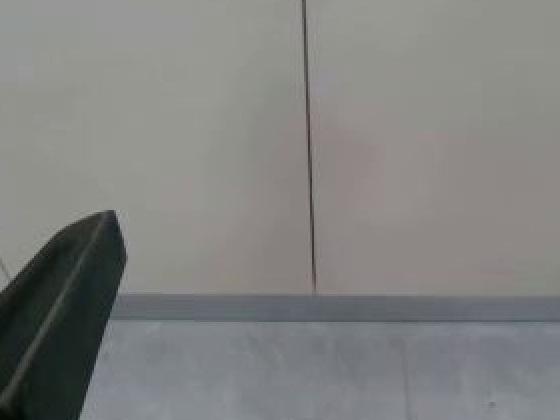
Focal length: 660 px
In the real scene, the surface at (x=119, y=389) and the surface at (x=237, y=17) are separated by 0.559 meters, point to point.
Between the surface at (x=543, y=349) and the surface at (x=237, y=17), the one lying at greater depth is the surface at (x=543, y=349).
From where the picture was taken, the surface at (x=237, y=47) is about 0.662 meters away.
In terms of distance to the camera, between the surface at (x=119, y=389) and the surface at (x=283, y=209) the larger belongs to the surface at (x=119, y=389).
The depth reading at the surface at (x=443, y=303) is 0.954 meters.
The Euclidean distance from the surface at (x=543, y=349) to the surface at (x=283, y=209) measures 0.460 meters.
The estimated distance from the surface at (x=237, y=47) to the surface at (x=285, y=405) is 0.492 meters.
